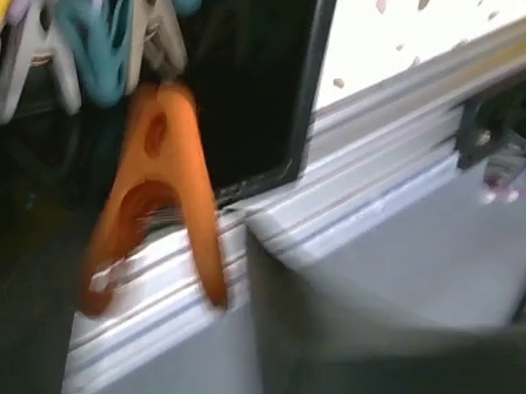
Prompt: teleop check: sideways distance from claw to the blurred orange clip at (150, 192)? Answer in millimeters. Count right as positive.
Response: -3

